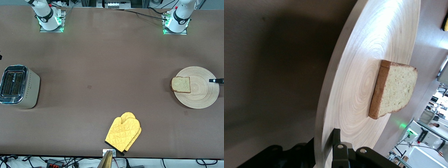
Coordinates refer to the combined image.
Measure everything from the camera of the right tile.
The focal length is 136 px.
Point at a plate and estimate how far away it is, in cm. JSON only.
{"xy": [357, 88], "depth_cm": 19.9}
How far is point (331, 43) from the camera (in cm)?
16.9
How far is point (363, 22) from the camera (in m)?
0.150
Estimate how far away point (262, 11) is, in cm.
10.5
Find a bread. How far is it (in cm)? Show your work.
Position in the image: (393, 88)
Edge pixels: (387, 113), (400, 63)
Apparent span = √((400 - 387)² + (113 - 63)²) = 52 px
Physical span ≈ 10.1 cm
Distance = focal length × physical span / apparent span = 136 × 10.1 / 52 = 26.4 cm
